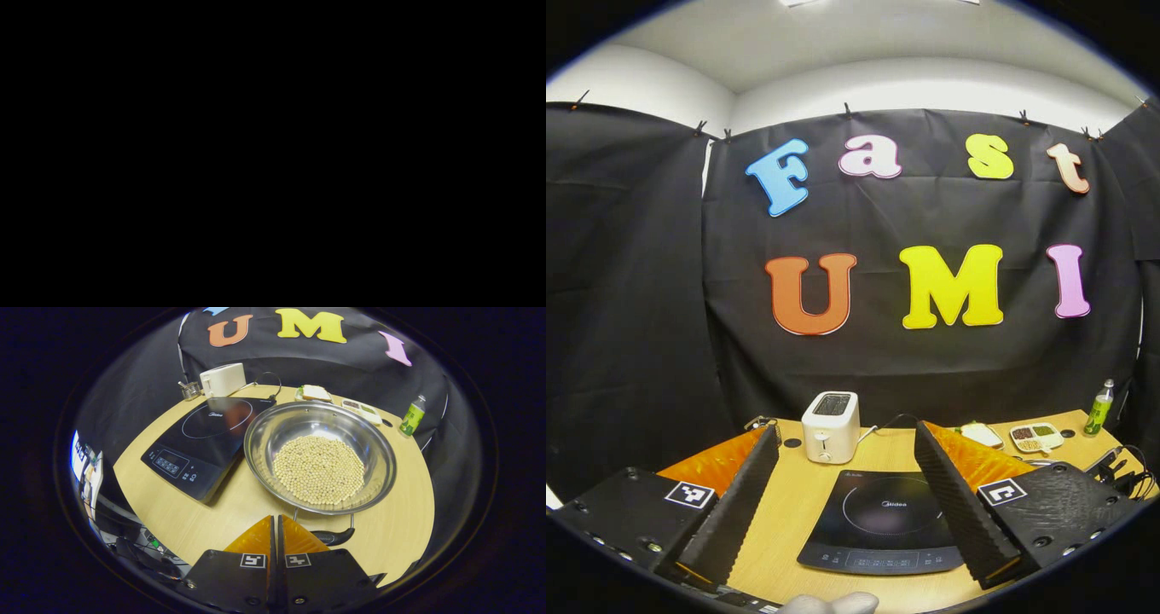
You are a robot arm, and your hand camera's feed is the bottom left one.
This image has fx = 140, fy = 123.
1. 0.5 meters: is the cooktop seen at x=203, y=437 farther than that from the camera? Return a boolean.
False
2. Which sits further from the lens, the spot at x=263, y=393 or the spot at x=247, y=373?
The spot at x=247, y=373.
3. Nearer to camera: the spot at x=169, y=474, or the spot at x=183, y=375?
The spot at x=169, y=474.
